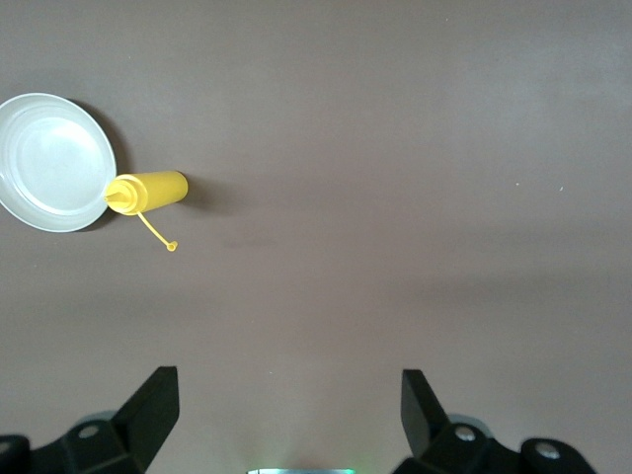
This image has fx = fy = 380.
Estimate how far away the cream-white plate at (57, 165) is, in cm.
55.9
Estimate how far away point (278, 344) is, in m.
0.63
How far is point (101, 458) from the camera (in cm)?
9.4
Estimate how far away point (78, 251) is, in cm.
60.8
